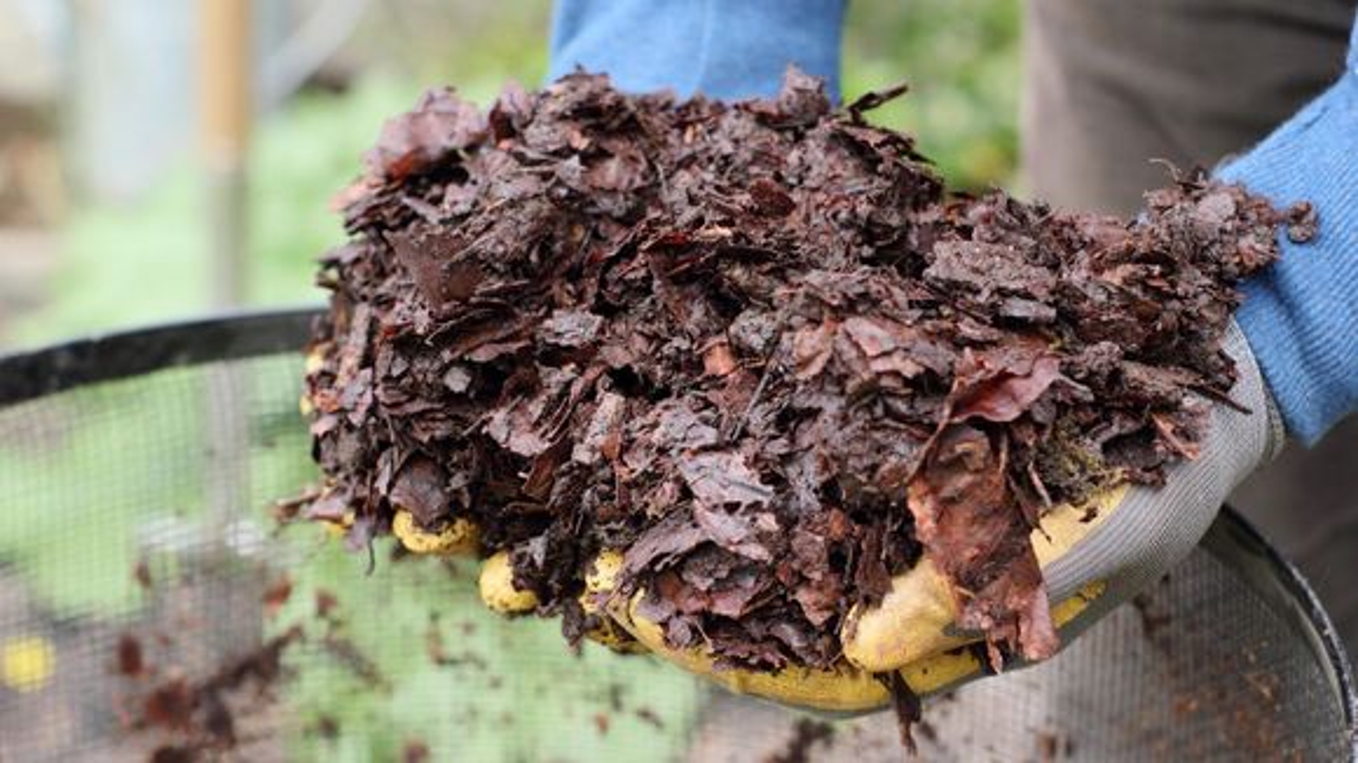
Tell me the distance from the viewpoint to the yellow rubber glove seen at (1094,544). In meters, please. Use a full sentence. The estimated depth of the yellow rubber glove seen at (1094,544) from the camera is 0.650 m.
